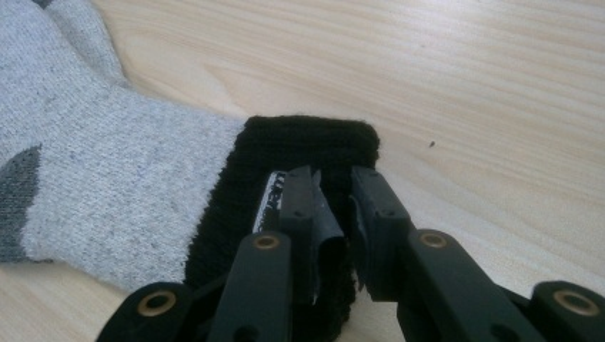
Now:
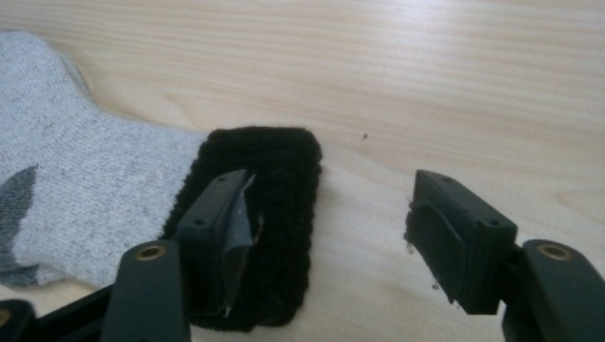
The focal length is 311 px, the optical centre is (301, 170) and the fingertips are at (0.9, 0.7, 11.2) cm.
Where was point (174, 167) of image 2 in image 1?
[206, 157]
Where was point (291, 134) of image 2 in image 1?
[352, 131]
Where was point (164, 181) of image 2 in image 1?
[195, 173]
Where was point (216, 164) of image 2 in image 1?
[258, 159]
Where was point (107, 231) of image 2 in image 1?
[130, 228]
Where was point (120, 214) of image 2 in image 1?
[144, 208]
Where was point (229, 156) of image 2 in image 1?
[274, 150]
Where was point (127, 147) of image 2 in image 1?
[149, 130]
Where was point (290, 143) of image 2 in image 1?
[351, 141]
